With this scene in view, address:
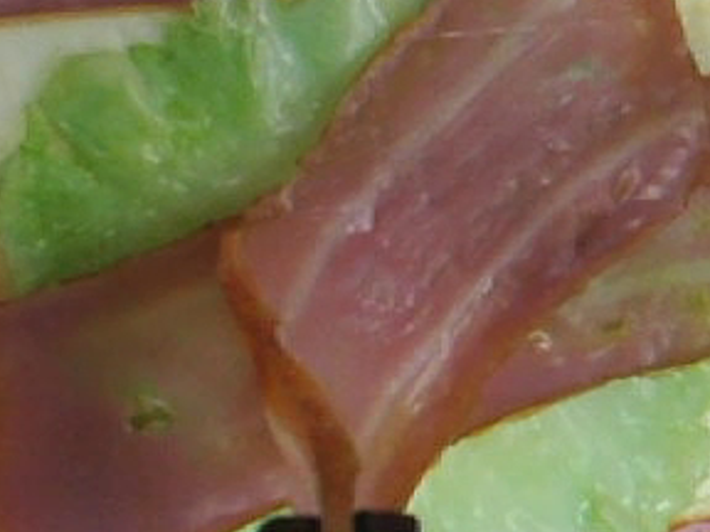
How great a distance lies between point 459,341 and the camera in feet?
0.552

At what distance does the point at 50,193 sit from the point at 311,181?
0.035 metres

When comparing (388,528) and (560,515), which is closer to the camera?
(388,528)

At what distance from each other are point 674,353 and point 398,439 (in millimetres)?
51

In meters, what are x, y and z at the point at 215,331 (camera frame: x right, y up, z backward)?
(-0.019, -0.009, -0.163)

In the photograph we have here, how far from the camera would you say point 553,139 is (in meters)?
0.171

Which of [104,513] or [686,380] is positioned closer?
[104,513]

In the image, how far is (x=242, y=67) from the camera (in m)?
0.167

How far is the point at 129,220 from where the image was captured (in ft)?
0.536

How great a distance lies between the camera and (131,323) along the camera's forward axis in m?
0.161

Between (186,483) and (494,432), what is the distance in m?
0.049

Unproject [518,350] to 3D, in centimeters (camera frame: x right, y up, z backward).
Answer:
(2.4, -1.3, -18.0)

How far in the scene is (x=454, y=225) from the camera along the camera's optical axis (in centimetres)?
16.8

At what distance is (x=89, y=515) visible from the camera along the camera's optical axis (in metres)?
0.160

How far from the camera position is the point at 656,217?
179mm

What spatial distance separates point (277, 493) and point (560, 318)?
0.049 meters

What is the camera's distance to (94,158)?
0.534 feet

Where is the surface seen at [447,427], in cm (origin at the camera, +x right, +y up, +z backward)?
(1.3, -2.3, -17.1)

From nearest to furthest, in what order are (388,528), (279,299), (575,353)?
(388,528) → (279,299) → (575,353)

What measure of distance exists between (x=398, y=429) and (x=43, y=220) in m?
0.055

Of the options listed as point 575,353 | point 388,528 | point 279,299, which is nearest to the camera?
point 388,528
